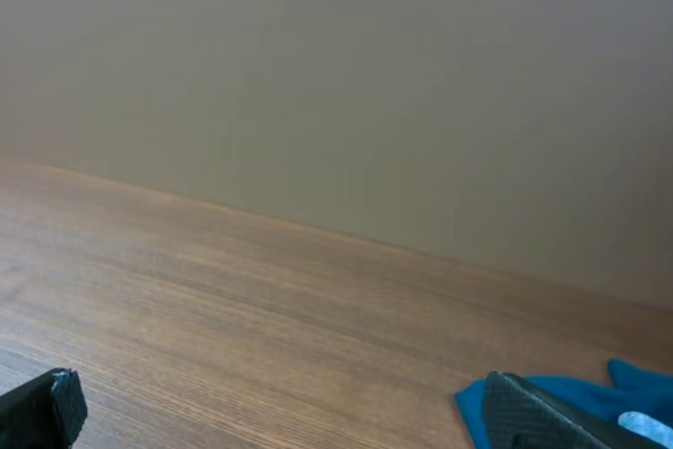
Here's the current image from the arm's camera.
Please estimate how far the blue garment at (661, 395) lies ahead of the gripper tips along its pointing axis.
Around 20.8 cm.
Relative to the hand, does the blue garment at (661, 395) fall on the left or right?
Right.
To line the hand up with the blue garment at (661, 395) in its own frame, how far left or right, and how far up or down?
Right: 32.1 cm, then down: 20.9 cm.
